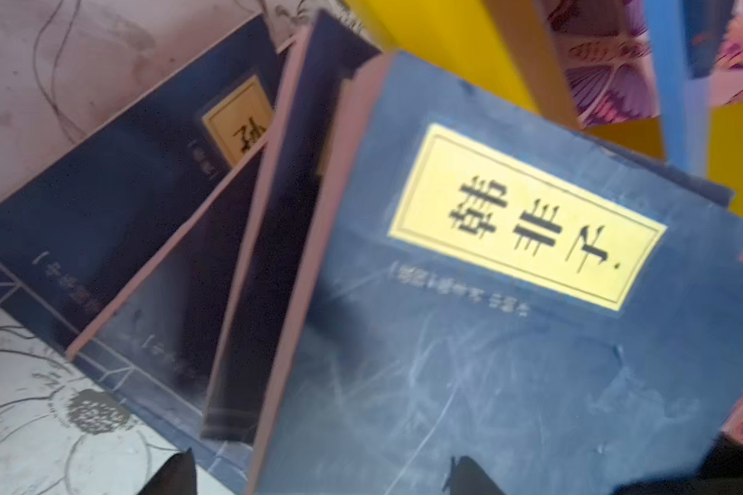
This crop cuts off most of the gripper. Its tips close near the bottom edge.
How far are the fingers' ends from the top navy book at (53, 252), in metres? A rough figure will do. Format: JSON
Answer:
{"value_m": 0.10}
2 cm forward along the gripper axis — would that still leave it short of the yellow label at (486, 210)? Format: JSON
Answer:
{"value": true}
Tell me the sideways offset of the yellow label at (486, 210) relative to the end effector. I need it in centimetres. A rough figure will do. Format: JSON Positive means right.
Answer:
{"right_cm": 4}
